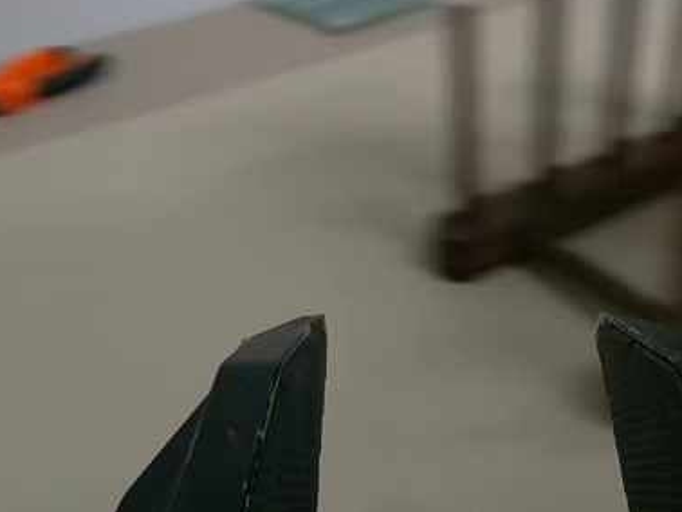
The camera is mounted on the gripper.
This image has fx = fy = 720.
Operator: The spot at pixel 40,64 or the spot at pixel 235,420, which one's closer?
Robot: spot at pixel 235,420
Operator: How far away from the viewer does the spot at pixel 264,433 sit (millimeters)?
Robot: 70
Operator: Would you say the spot at pixel 515,197 lies more than 200 millimetres from where the camera is?
Robot: Yes
Operator: depth of the spot at pixel 222,485
(Unit: millimeters)
Robot: 66
Operator: Pick the nearer of the spot at pixel 240,411 and the spot at pixel 340,4.
Robot: spot at pixel 240,411
Operator: Between the spot at pixel 235,420 and the spot at pixel 40,64, what's the distance (millimeters)?
Robot: 488
